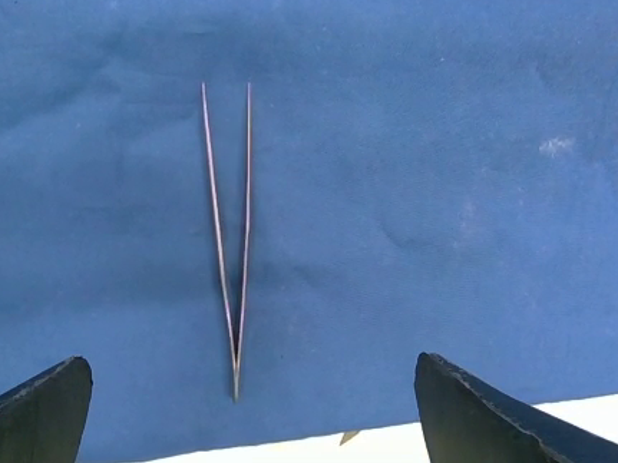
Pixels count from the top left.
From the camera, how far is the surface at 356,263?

Its depth is about 9.6 inches.

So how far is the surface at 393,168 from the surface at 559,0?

It's about 3.7 inches.

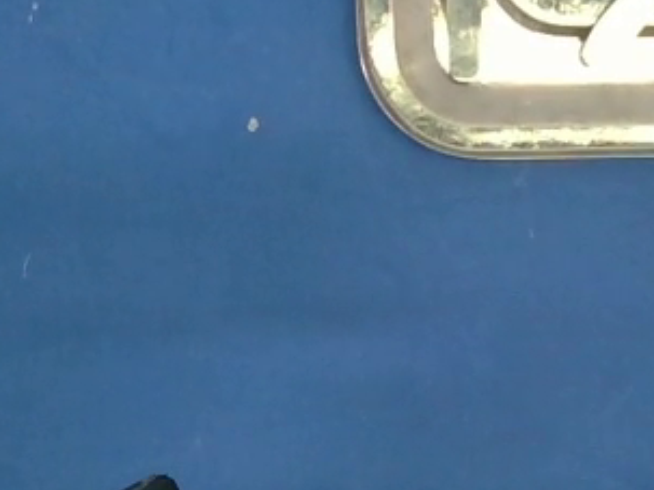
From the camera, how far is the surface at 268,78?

Its depth is about 10.0 inches.

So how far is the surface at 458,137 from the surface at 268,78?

It's about 2.2 inches.

